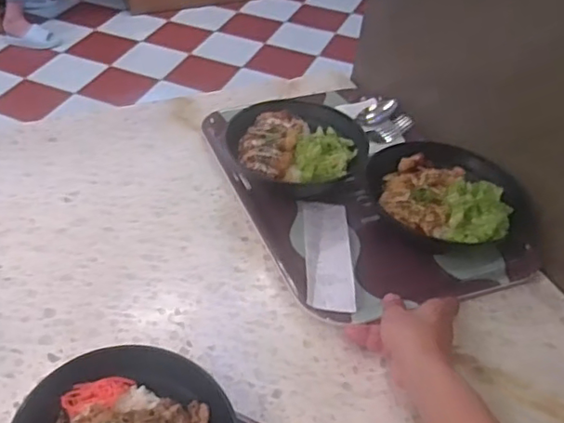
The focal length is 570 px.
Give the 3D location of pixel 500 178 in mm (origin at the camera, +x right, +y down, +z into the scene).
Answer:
(261, -39, 753)

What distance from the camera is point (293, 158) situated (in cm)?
74.9

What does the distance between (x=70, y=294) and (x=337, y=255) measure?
31.4 centimetres

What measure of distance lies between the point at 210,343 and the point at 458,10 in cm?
55.0

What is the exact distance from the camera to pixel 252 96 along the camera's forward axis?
97.9 centimetres

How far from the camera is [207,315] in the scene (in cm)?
62.7

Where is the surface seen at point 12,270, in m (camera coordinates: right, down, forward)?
(-0.322, 0.070, 0.641)

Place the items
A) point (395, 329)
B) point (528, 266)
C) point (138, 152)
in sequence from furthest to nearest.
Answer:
point (138, 152) > point (528, 266) > point (395, 329)

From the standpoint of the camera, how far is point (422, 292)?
0.703m

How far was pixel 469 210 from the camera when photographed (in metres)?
0.700

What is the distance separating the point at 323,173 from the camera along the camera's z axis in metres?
0.733

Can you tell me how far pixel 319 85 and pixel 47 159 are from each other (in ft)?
1.604

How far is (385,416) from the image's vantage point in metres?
0.567

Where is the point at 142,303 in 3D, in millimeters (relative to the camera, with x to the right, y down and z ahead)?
(-159, 105, 629)

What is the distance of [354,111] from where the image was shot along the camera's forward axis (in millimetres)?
929

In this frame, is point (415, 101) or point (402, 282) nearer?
point (402, 282)

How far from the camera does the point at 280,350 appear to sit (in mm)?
609

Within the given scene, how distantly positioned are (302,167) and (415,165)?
5.59 inches

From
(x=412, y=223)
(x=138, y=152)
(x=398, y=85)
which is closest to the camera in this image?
(x=412, y=223)

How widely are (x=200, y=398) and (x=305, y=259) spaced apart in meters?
0.245

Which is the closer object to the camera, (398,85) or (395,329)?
(395,329)

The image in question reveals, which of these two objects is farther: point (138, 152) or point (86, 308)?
point (138, 152)

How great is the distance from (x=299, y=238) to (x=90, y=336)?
28.1 centimetres
